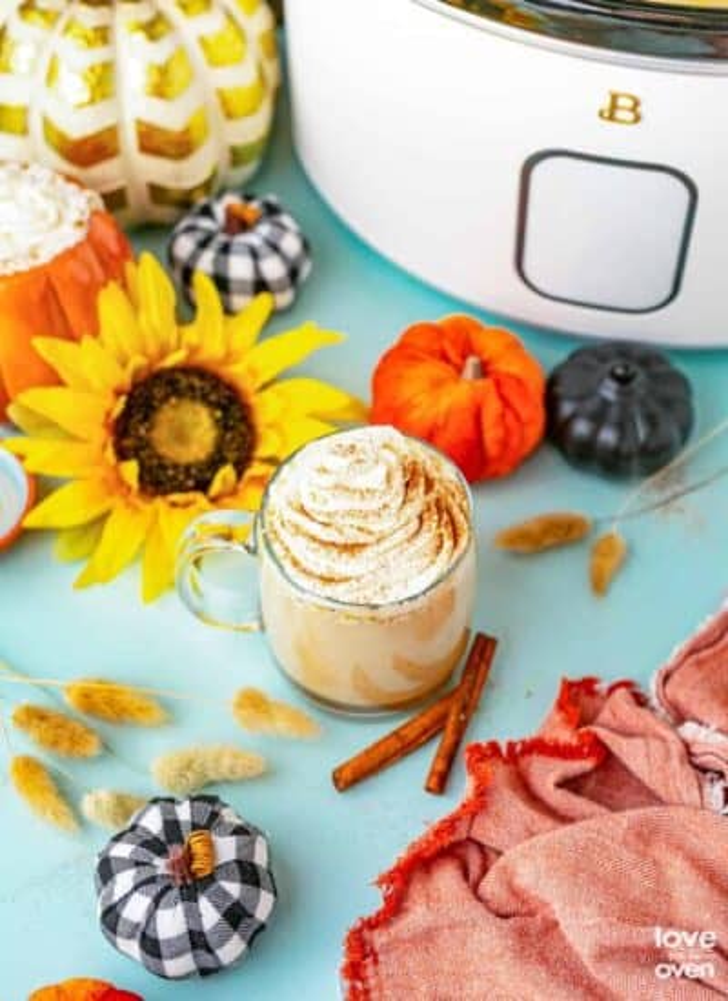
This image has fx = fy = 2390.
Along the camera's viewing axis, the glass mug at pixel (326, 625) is 93.3 cm out.
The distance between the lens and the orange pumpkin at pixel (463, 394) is 103.5 cm.
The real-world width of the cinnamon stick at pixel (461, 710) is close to 1.0 cm.
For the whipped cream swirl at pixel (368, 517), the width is 7.9 cm.
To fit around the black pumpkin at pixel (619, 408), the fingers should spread 6.5 cm.
